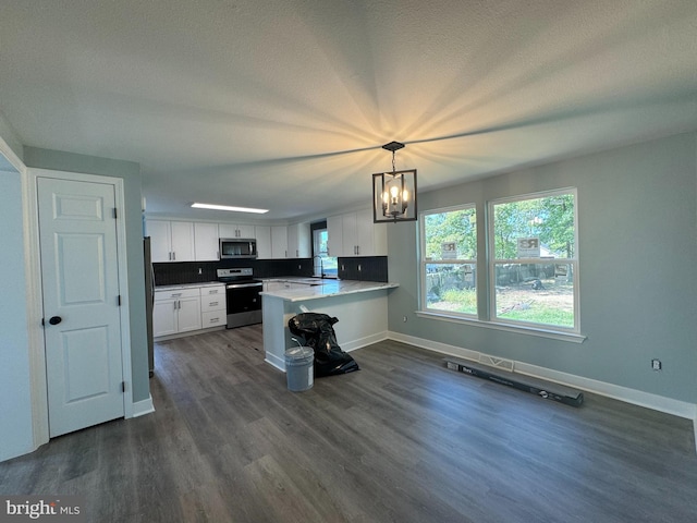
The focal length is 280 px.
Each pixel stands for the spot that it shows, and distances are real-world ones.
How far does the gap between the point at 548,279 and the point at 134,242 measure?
4258 millimetres

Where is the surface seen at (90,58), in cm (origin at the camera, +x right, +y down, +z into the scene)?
(-113, -89, 124)

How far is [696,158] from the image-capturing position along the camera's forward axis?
2262 millimetres

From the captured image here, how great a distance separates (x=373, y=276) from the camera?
518 cm

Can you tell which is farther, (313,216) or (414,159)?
(313,216)

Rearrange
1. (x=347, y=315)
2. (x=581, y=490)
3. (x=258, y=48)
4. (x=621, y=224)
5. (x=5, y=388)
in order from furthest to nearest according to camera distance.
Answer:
(x=347, y=315), (x=621, y=224), (x=5, y=388), (x=581, y=490), (x=258, y=48)

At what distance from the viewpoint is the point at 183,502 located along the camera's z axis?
166 centimetres

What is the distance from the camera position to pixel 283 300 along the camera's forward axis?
140 inches

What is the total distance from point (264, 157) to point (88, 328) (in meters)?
2.10

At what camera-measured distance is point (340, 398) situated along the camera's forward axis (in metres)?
2.86

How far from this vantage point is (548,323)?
3.19 metres

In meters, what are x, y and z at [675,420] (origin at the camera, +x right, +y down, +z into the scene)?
(2.72, 1.32, 2.34)

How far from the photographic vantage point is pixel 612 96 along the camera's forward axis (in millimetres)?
1698

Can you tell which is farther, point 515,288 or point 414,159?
point 515,288

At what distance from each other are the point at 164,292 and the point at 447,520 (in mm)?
5181

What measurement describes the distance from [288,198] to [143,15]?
3.27 meters

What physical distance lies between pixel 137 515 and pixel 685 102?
163 inches

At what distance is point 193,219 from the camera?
18.6 feet

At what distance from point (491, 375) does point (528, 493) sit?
5.05 feet

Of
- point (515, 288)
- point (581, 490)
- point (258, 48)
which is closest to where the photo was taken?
point (258, 48)

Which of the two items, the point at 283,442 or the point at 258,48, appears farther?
the point at 283,442

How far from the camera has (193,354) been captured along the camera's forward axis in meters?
4.27

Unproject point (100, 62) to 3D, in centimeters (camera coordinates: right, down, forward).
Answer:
(-111, -89, 127)
